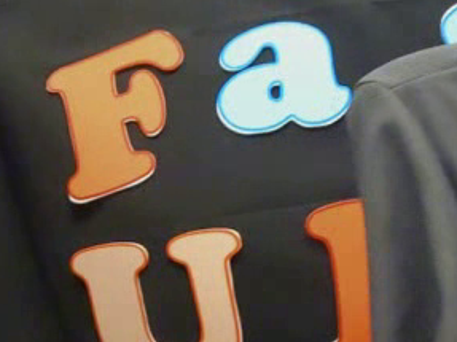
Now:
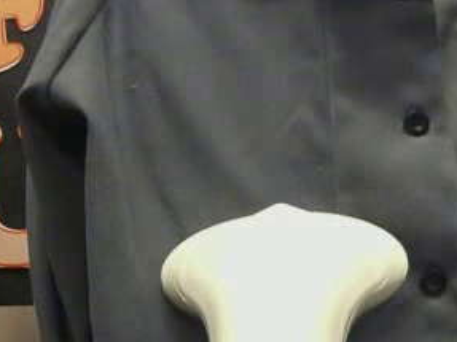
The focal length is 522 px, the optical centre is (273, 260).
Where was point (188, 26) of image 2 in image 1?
out of view
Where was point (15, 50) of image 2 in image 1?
[145, 159]
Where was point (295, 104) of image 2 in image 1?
out of view
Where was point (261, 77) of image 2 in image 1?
out of view
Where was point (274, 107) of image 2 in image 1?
out of view
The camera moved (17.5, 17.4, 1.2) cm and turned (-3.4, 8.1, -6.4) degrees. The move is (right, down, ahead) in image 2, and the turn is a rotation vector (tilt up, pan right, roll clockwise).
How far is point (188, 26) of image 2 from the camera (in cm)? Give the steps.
Match in image 1: out of view, so can't triangulate
Depth by eye ≈ 28.2 cm
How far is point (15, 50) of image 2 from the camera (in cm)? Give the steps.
Match in image 1: (145, 159)
Lens distortion: too large to triangulate
Depth by eye ≈ 89.9 cm
